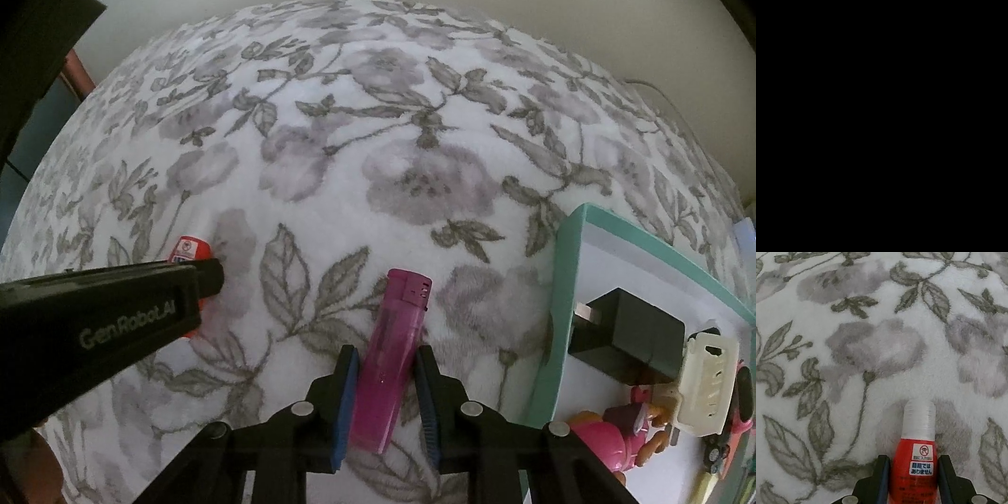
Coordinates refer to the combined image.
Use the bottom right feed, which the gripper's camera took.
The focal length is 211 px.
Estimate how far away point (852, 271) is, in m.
0.149
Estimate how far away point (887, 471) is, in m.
0.109
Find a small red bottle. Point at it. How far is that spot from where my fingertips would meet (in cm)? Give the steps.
Where the fingertips would meet: at (910, 463), depth: about 13.1 cm
Small red bottle: at (913, 486), depth: about 10.4 cm
Ahead = object depth - fingertip depth = 10.4 - 13.1 = -2.7 cm
Right of the fingertips: about 0.1 cm
Down from the fingertips: about 0.6 cm
Total distance = sqrt(ahead^2 + right^2 + down^2) = sqrt((-2.7)^2 + 0.1^2 + 0.6^2) = 2.8 cm
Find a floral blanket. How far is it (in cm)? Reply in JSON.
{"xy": [878, 327], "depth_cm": 14.1}
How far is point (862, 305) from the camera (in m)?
0.143
